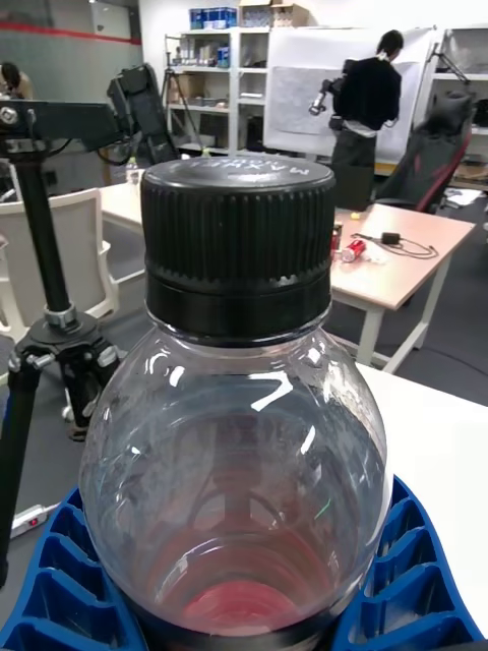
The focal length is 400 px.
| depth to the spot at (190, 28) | 6.13 metres |
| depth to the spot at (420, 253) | 1.53 metres |
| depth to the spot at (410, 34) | 4.43 metres |
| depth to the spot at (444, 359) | 2.22 metres |
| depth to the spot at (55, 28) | 5.80 metres |
